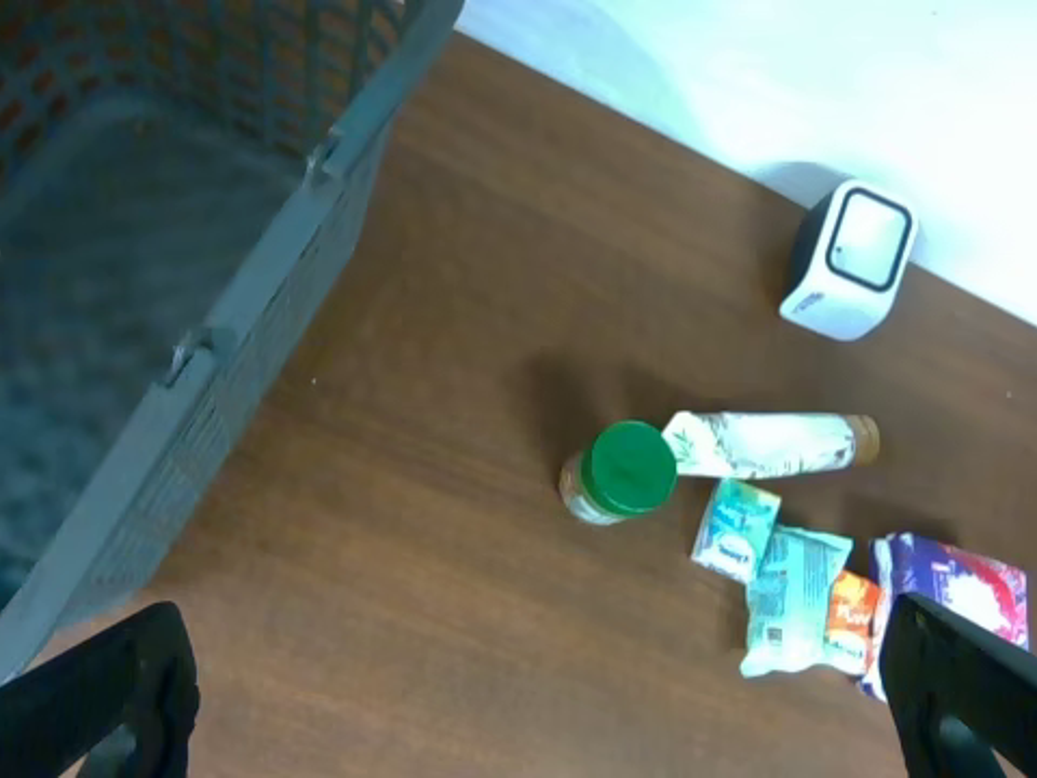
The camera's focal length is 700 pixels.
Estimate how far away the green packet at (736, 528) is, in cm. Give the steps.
Actual size ≈ 7.5 cm
Endpoints: (721, 573), (750, 487)
Size in pixels = √((750 − 721)² + (573 − 487)²) = 91 px
Depth = focal length × actual size ÷ size in pixels = 700 × 7.5 ÷ 91 = 57.7 cm
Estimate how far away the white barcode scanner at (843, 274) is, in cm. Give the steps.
Actual size ≈ 14.0 cm
Endpoints: (824, 333), (872, 187)
Size in pixels = √((872 − 824)² + (333 − 187)²) = 154 px
Depth = focal length × actual size ÷ size in pixels = 700 × 14.0 ÷ 154 = 63.6 cm
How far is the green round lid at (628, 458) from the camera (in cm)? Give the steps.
Actual size ≈ 6.7 cm
Endpoints: (628, 422), (628, 515)
Size in pixels = 515 − 422 = 93 px
Depth = focal length × actual size ÷ size in pixels = 700 × 6.7 ÷ 93 = 50.4 cm
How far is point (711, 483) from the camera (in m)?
0.613
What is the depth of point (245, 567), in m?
0.493
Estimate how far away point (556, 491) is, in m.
0.573
